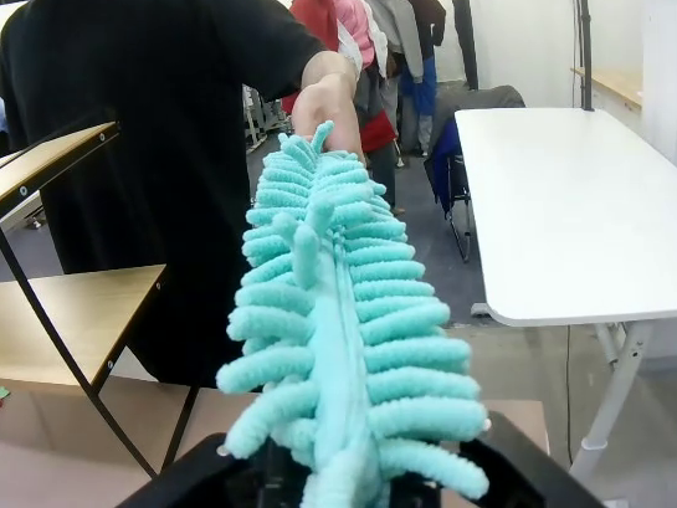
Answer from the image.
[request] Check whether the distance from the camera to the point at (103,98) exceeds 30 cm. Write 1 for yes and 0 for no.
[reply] 1
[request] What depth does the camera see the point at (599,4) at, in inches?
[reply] Roughly 99.7 in.
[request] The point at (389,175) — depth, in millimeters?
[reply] Somewhere near 2477 mm.
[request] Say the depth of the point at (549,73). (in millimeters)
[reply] The camera is 2940 mm from the point at (549,73).
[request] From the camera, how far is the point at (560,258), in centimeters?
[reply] Maybe 66.5 cm.
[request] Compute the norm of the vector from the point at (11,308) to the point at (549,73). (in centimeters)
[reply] They're about 349.7 cm apart.
